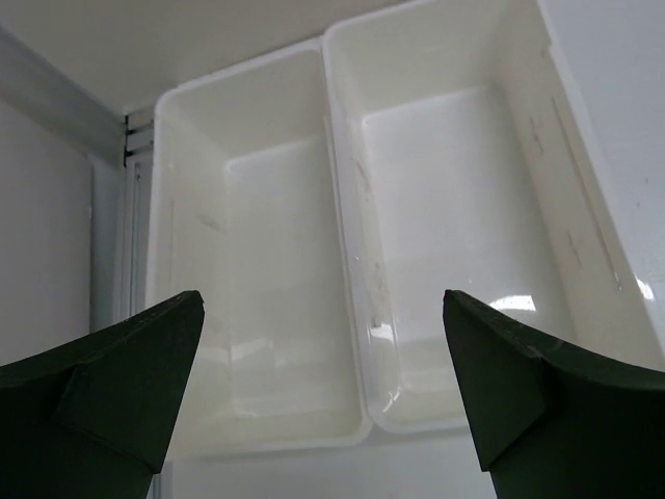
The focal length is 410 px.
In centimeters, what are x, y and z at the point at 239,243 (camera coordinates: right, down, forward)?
(-8.6, -1.0, 36.4)

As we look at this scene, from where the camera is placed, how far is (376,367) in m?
0.21

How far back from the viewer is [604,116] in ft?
1.00

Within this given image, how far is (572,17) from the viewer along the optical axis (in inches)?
13.24

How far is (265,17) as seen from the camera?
0.39m

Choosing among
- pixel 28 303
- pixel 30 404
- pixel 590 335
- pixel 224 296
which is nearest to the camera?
pixel 30 404

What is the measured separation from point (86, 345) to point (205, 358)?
0.727 ft

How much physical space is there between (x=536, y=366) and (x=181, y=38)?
0.44 meters

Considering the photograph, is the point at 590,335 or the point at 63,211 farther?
the point at 63,211

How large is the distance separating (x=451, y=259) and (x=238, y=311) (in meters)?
0.18

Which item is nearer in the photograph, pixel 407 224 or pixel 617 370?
pixel 617 370

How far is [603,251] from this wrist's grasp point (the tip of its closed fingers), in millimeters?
162

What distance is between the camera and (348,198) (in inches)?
9.59

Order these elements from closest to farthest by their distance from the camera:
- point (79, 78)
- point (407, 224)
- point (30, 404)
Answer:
point (30, 404) < point (407, 224) < point (79, 78)

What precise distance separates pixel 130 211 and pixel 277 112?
217 mm

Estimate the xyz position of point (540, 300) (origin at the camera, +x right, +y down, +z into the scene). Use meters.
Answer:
(0.142, 0.032, 0.280)

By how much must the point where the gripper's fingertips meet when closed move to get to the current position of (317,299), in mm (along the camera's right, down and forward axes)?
(-9, 19, 177)

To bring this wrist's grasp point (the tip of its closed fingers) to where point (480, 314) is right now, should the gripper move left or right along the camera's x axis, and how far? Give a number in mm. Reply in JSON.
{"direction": "right", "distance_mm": 47}

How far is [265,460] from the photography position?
0.31m

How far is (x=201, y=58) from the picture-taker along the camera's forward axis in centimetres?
42.4

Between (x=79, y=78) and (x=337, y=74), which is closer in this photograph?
(x=337, y=74)

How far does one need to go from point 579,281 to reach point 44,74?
20.50 inches

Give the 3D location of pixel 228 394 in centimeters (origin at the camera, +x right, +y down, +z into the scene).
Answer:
(-8.5, 11.0, 32.0)

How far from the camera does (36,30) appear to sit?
0.37 metres

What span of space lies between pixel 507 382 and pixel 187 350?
0.10 metres

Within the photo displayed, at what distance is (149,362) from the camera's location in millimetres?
109

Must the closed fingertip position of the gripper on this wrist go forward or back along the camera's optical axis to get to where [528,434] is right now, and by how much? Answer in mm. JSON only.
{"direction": "back", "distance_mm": 65}
